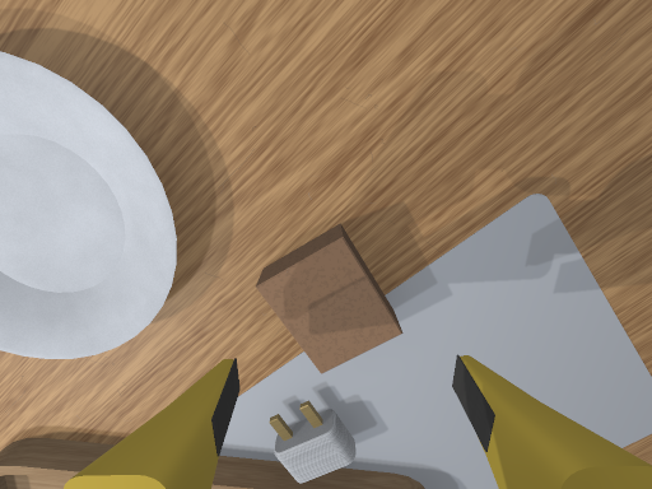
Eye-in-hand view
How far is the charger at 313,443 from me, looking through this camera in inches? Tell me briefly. 7.7 in.
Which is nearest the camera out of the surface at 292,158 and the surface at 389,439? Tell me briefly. Going with the surface at 292,158.
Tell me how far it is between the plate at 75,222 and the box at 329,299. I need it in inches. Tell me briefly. approx 5.4 in
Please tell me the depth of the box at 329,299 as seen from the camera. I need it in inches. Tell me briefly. 6.2 in, roughly.
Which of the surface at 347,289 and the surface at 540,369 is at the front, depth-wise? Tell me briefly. Closer: the surface at 347,289
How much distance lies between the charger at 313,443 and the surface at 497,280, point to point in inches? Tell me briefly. Best guess: 5.7 in.
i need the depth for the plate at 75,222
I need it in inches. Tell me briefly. The depth is 6.5 in.
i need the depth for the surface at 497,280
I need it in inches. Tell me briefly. It's roughly 7.2 in from the lens.
